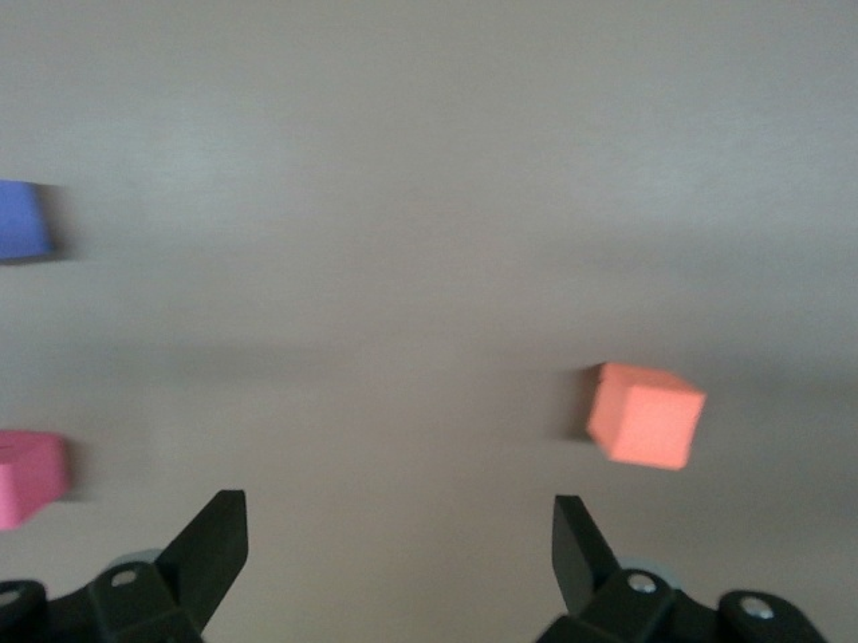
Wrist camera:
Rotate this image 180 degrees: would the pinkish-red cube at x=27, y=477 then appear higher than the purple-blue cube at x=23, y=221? yes
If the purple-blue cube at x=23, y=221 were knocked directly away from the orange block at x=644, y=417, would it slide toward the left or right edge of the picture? left
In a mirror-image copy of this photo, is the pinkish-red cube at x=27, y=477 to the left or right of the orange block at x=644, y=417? right
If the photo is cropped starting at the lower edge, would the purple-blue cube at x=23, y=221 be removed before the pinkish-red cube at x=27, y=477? no
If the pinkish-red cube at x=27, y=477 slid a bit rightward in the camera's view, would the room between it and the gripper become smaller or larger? smaller
